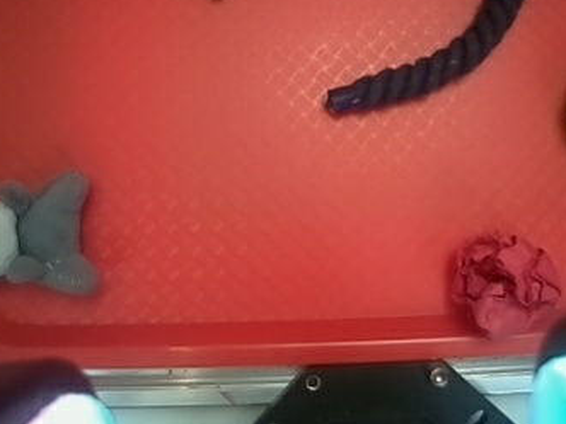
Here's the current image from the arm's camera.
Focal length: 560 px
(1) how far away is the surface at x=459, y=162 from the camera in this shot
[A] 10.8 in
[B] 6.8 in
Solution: [A] 10.8 in
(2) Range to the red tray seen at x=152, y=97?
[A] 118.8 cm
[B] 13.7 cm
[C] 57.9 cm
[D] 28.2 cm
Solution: [D] 28.2 cm
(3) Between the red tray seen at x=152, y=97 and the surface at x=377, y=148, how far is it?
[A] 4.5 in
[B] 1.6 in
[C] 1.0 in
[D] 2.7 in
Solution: [A] 4.5 in
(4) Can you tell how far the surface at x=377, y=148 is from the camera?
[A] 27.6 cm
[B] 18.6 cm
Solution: [A] 27.6 cm
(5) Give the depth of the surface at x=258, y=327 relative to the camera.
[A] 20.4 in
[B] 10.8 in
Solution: [B] 10.8 in
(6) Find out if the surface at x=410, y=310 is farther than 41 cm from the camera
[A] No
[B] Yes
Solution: [A] No
